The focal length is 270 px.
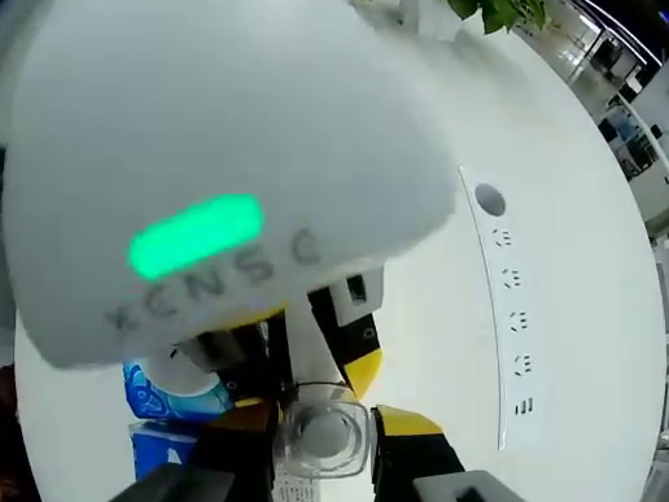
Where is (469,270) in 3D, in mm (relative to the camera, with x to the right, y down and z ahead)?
(123, 15, 227)

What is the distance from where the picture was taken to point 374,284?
0.107 m

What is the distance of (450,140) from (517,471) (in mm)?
370

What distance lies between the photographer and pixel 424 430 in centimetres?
7.6

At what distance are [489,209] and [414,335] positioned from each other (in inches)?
6.31

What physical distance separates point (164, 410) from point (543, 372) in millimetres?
325

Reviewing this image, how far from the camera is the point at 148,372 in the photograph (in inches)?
4.47

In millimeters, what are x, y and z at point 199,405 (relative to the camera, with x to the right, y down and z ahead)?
(-74, 83, 119)

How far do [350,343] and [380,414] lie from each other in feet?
0.117

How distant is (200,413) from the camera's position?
0.120m

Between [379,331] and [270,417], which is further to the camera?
[379,331]

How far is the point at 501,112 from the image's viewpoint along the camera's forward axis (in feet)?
1.100

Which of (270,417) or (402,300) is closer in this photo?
(270,417)

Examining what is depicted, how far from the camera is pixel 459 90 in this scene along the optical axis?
13.34 inches

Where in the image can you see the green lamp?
(196, 232)

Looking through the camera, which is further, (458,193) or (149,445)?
(458,193)

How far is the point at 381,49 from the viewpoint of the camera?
0.361m

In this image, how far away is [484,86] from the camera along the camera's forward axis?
36.0 centimetres
